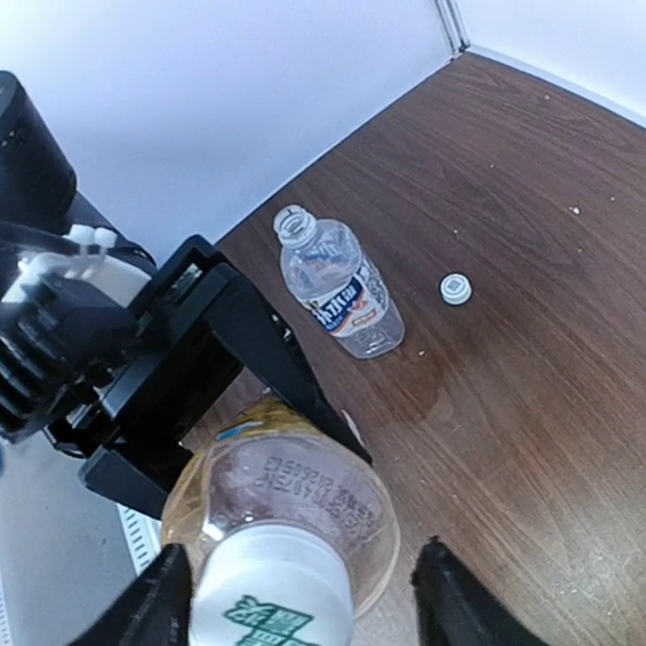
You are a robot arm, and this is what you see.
Suppose a depth-based mist overlay is applied to the picture. Which of the white cap at (272, 588) or the bottle at (331, 275) would be hidden less by the mist? The white cap
With y measured downward from the top of the image, whose center has the lower y number, the white cap at (272, 588) or the bottle at (331, 275)? The bottle
